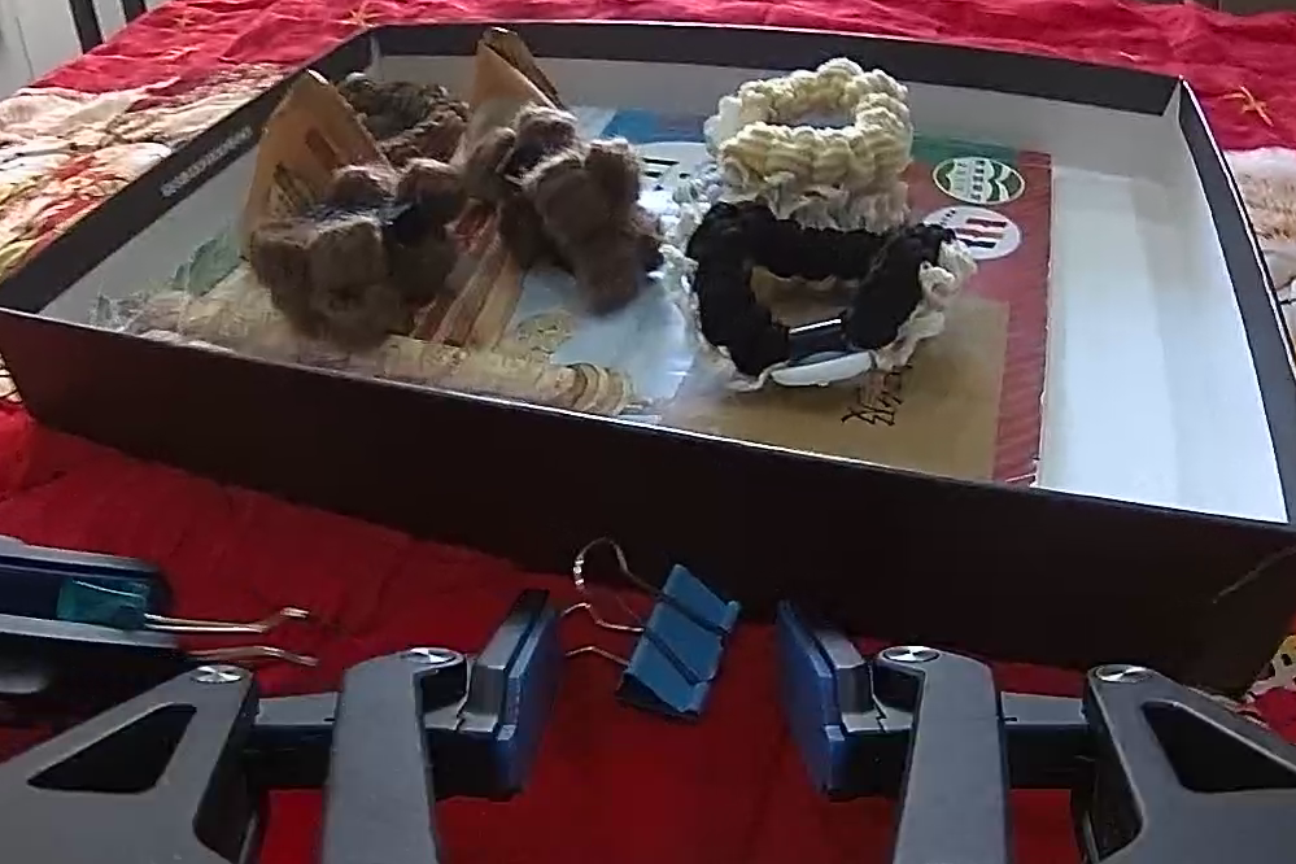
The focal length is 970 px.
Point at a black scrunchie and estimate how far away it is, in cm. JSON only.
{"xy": [736, 241], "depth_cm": 22.3}
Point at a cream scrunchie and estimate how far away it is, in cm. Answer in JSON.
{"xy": [764, 143], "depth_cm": 25.3}
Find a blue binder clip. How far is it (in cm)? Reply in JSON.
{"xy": [685, 635], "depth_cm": 15.3}
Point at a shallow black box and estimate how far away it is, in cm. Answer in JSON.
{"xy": [1168, 535], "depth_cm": 13.4}
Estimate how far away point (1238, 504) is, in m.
0.166
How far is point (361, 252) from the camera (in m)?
0.235
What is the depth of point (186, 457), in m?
0.215
